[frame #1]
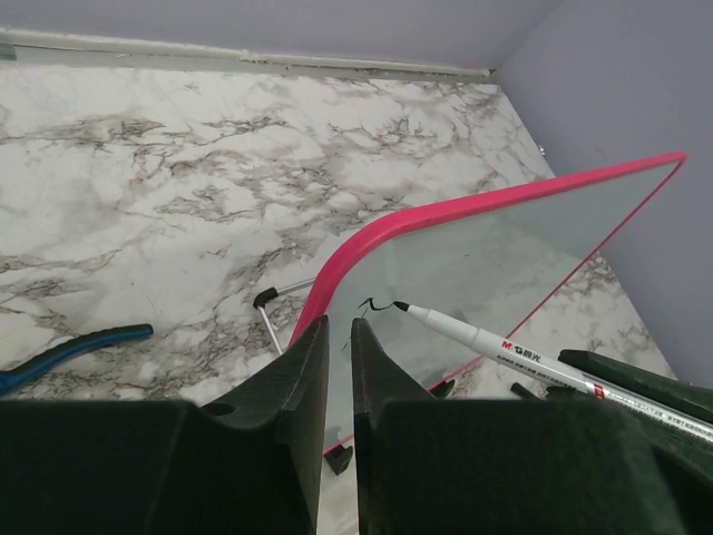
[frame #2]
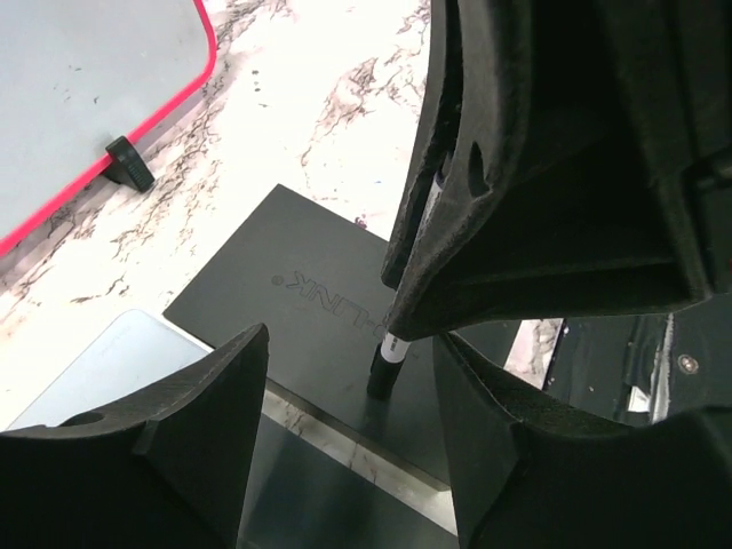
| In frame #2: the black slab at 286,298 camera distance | 22.7cm. |
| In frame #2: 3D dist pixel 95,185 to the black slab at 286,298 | 14.9cm. |
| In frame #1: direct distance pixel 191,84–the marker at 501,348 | 45.8cm. |
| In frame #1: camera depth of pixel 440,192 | 62.1cm. |
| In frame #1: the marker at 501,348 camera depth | 17.1cm. |
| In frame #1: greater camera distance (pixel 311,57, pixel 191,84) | Pixel 311,57. |
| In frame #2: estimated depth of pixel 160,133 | 29.8cm. |
